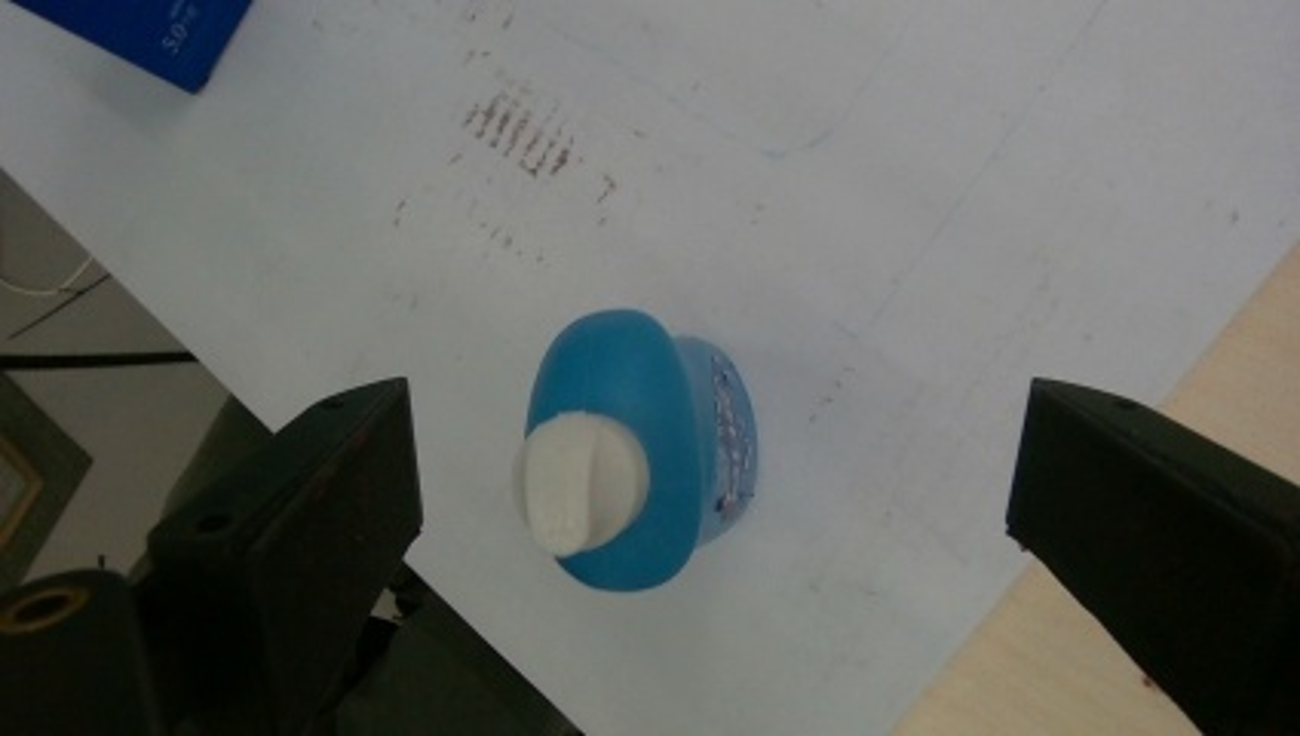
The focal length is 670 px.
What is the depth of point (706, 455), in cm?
20.3
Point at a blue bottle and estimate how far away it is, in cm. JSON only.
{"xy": [639, 458], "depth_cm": 17.8}
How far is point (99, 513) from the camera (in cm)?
133.5
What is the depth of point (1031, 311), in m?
0.311
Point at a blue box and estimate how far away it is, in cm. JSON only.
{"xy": [170, 35], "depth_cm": 41.3}
